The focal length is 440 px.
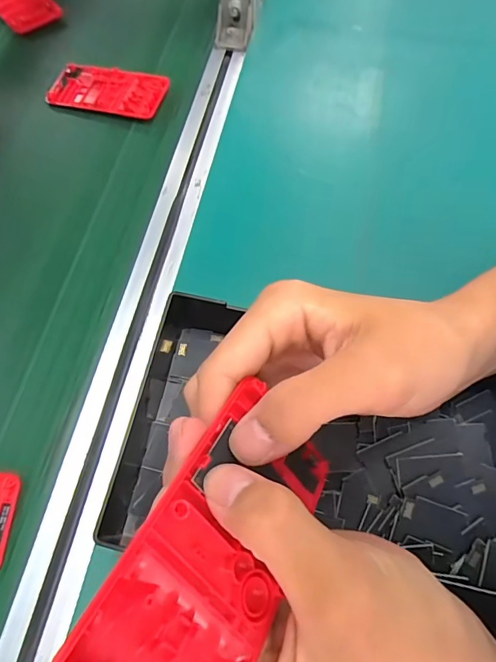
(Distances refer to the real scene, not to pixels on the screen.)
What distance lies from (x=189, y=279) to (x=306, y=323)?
619mm

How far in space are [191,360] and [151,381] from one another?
0.112 feet

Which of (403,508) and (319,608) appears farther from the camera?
(403,508)

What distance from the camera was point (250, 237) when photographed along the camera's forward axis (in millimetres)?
773

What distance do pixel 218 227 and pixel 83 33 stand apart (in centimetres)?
33.2

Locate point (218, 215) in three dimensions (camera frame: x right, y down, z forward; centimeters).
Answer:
(-5.1, -19.5, 74.0)

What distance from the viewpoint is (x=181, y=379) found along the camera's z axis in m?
0.315

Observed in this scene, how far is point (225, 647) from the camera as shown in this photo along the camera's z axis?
0.483 feet

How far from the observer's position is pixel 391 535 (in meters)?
0.258

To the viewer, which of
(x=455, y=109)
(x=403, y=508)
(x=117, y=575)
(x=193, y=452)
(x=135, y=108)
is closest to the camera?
(x=117, y=575)

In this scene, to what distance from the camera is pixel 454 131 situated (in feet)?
2.055

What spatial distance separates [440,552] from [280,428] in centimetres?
16.7

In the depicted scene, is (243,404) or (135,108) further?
(135,108)

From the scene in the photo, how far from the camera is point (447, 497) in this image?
268 mm

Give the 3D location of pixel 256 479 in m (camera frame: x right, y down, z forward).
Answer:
(0.003, 0.051, 0.149)

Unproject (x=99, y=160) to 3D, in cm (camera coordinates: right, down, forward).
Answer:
(-16.9, -19.3, 48.8)

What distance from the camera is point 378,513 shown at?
0.876ft

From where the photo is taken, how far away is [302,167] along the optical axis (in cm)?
68.7

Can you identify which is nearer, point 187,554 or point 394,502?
point 187,554

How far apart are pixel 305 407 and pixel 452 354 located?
0.070 meters

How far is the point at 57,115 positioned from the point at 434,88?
0.456m

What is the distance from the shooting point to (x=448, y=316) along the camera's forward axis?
0.643ft

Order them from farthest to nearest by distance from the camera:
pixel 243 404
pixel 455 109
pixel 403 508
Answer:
pixel 455 109 → pixel 403 508 → pixel 243 404
